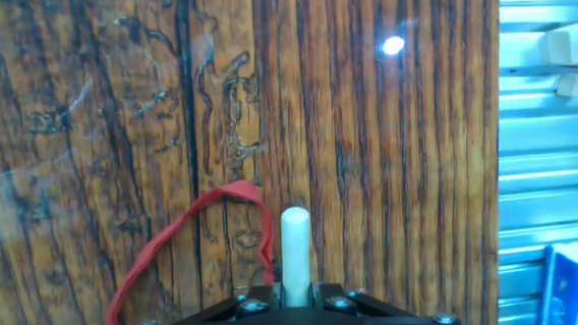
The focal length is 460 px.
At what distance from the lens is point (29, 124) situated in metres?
0.37

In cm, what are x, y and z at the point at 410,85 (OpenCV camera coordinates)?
(10.8, -6.9, 40.6)

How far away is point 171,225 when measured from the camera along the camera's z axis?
1.290 ft

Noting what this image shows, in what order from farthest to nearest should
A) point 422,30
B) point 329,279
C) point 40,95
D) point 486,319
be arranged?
point 486,319, point 329,279, point 422,30, point 40,95

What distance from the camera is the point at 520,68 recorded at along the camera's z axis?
16.46 inches

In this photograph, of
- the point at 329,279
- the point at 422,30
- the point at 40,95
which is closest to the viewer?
the point at 40,95

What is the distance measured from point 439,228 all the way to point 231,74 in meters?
0.24

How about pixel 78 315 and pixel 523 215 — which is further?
pixel 523 215

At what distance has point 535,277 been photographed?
475 millimetres

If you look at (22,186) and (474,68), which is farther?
(474,68)

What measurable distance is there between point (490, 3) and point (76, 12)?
1.118 ft

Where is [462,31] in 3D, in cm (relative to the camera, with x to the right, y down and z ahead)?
(15.2, -11.5, 40.0)

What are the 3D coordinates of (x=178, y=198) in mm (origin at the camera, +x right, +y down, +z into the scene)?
(-96, 31, 403)

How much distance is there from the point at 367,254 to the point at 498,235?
0.444 ft

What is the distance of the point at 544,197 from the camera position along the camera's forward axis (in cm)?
45.4

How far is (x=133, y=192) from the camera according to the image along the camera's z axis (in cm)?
39.7

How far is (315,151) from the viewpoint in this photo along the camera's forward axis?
0.41m

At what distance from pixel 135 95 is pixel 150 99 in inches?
0.44

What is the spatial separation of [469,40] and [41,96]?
1.181 ft

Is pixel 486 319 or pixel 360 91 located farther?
pixel 486 319

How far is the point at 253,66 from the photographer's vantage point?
38.5 centimetres

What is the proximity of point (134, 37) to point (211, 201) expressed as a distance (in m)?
0.15

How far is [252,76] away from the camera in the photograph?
38.7 cm
